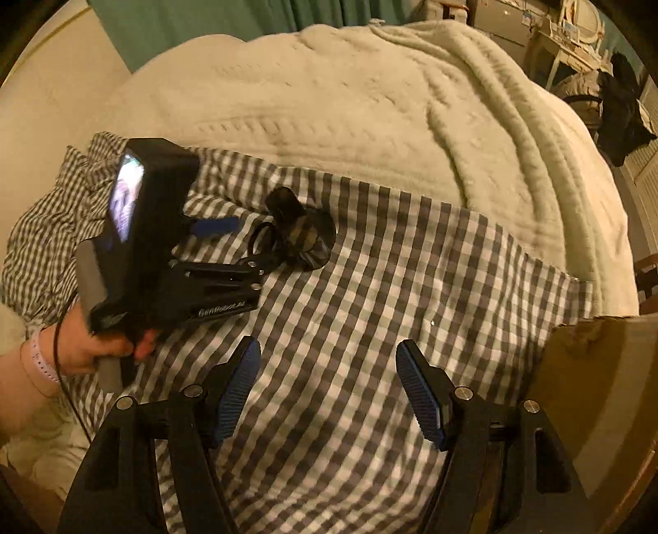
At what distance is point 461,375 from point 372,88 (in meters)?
0.38

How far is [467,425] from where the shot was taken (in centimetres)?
5.9

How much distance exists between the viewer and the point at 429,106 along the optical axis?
25.7 centimetres

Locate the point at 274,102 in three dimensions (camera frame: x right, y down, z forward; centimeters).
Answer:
(-7.0, -22.6, 26.9)

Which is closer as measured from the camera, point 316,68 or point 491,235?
point 491,235

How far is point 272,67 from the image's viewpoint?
1.173 feet

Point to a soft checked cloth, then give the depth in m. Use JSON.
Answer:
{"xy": [370, 328], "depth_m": 0.203}

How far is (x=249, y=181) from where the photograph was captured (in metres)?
0.26

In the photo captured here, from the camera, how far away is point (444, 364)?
7.44 inches

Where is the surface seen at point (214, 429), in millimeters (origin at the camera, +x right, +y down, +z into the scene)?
(-35, 48, 62)

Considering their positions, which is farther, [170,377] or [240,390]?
[170,377]

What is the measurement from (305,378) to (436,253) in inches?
6.14

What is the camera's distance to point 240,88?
33.4 centimetres

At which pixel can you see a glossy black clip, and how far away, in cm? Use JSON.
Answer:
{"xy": [296, 234], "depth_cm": 21.2}

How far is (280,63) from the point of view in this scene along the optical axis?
0.36 meters

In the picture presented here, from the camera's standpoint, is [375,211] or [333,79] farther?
[333,79]

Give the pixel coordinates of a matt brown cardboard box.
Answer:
(596, 394)

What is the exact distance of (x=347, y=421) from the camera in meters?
0.17

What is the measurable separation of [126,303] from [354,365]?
0.17 m

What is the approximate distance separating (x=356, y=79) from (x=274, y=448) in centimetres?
47.0
